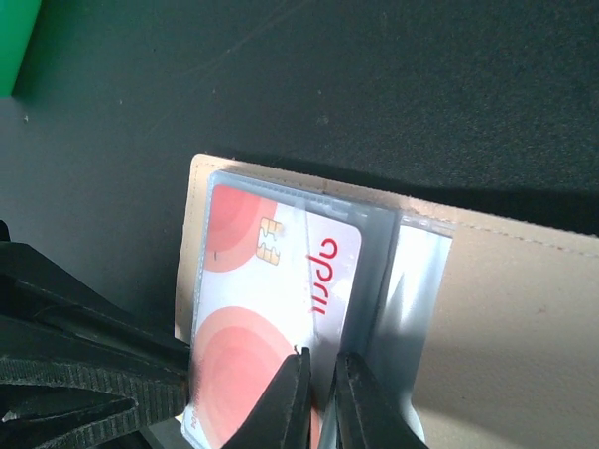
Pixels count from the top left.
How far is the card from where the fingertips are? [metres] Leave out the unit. 0.030
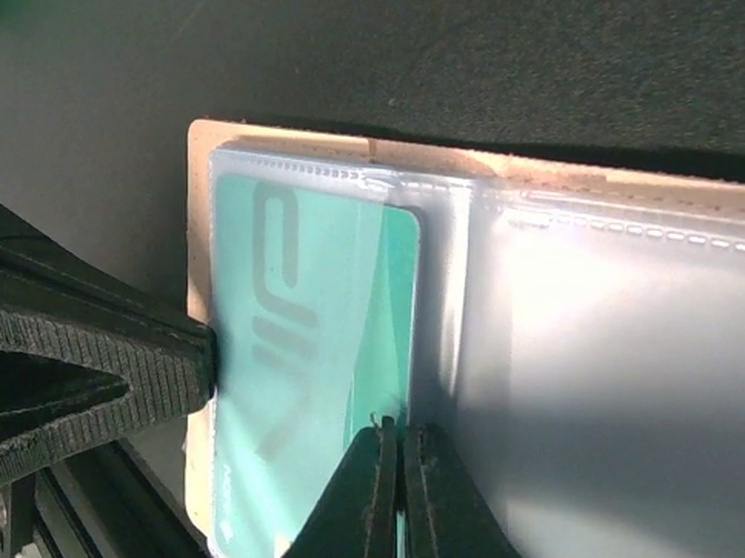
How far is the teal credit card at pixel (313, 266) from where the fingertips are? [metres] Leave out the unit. 0.036
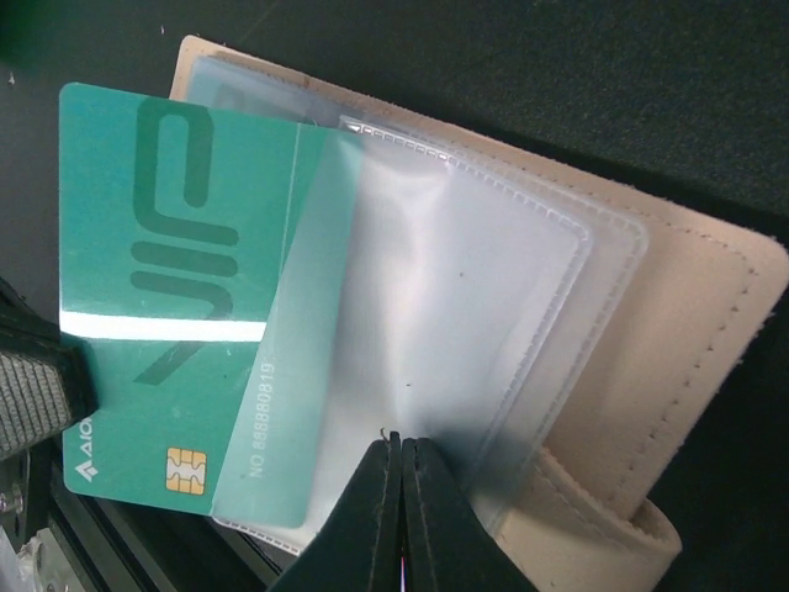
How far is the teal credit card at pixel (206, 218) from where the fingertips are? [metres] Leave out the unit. 0.060
